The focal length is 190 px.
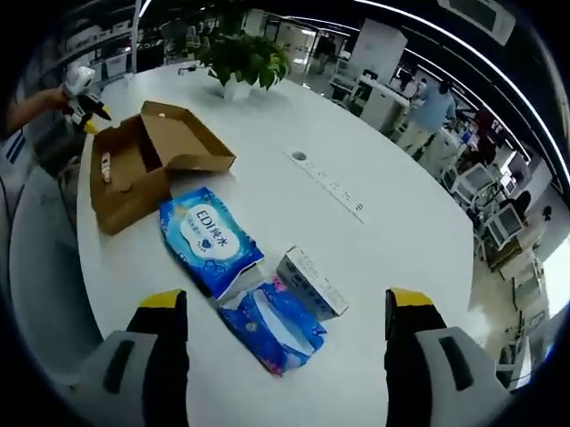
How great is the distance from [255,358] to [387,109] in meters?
3.154

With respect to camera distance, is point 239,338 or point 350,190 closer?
point 239,338

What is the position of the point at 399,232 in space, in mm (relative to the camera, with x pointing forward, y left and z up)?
(426, -291, -50)

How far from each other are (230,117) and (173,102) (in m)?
0.309

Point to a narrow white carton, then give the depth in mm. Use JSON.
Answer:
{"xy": [312, 282], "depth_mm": 245}

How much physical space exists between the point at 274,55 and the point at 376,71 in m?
5.032

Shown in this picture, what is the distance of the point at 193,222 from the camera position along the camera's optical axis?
0.283 meters

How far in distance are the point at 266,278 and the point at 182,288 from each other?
138 millimetres

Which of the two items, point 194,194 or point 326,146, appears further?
point 326,146

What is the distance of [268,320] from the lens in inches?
8.07

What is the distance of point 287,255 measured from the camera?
26.2 cm

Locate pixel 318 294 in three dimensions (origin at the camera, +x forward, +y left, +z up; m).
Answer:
(0.239, -0.044, -0.109)

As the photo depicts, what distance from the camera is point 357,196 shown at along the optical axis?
18.44 inches

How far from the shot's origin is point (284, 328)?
0.664 feet

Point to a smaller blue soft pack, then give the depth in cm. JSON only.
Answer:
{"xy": [271, 325], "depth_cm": 20.2}

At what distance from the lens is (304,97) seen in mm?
859

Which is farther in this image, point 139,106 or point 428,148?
point 428,148

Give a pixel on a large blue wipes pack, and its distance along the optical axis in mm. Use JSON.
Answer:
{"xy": [208, 240], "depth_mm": 271}

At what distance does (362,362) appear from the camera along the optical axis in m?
0.231

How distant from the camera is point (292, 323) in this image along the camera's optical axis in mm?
208
